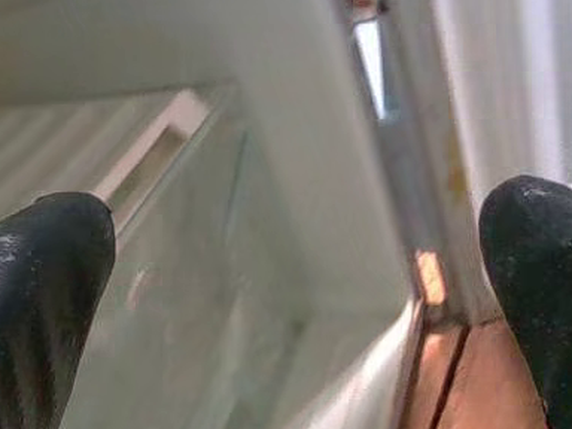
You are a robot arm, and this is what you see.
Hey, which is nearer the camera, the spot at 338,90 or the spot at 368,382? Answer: The spot at 338,90.
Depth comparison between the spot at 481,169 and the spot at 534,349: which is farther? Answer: The spot at 481,169.
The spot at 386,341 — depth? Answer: 18.6 in.
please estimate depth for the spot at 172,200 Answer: 13.7 in.
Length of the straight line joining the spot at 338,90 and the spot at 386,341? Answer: 8.1 in.
